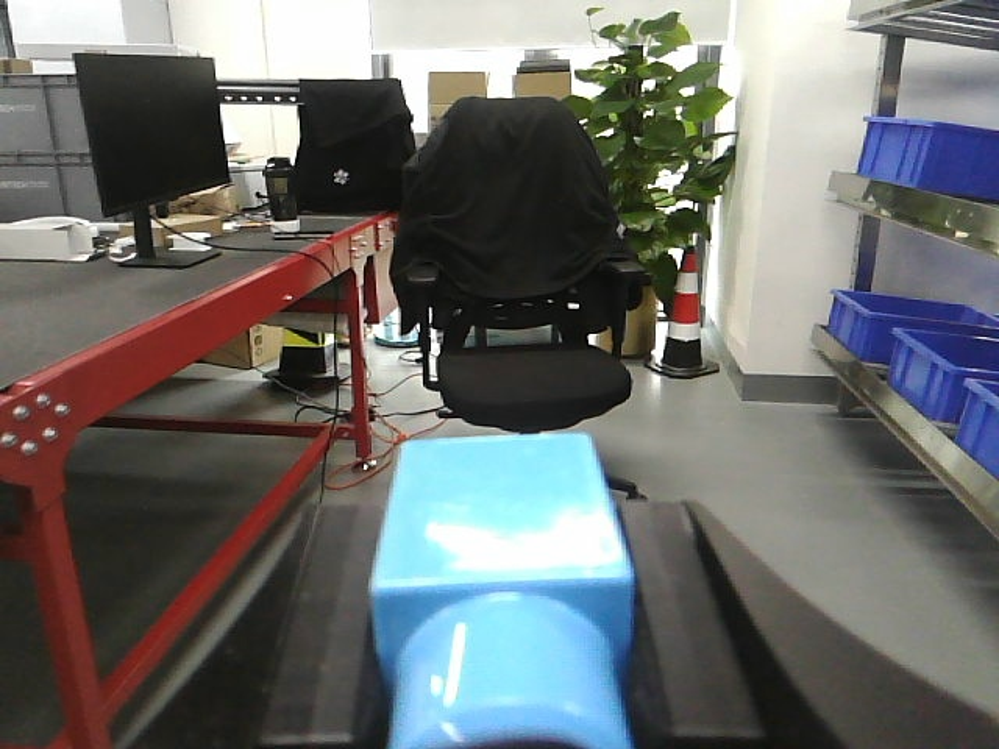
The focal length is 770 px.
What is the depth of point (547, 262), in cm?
225.5
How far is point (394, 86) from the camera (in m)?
2.454
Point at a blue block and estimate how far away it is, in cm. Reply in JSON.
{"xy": [500, 578], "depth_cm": 8.6}
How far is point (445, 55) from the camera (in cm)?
353.0
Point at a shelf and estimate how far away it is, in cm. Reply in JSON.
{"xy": [913, 214], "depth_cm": 194.0}
